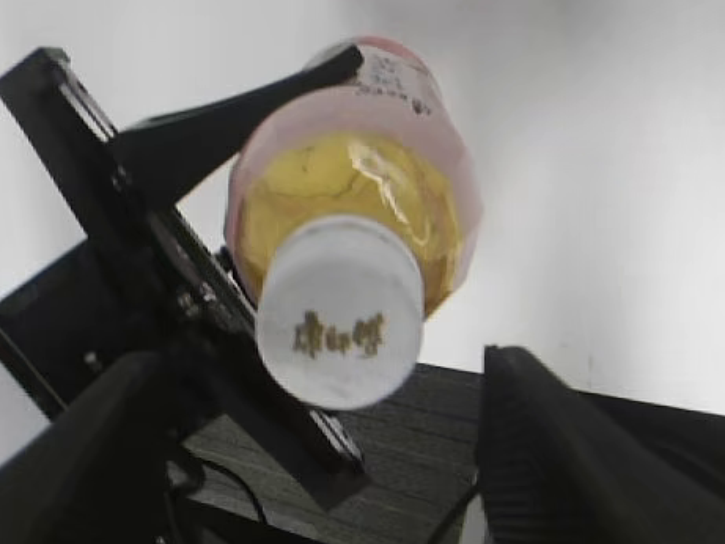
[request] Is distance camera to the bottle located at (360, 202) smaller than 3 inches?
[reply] no
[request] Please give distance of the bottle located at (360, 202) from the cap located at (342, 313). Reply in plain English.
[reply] Roughly 1.2 inches in a straight line.
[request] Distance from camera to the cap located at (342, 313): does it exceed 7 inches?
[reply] no
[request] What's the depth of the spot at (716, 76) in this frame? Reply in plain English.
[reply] About 12.6 inches.
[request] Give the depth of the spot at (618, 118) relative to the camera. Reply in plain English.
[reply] Estimated at 13.5 inches.
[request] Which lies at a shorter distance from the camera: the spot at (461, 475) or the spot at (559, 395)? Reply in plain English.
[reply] The spot at (559, 395).
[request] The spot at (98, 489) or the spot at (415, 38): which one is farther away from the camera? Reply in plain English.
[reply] My answer is the spot at (415, 38).
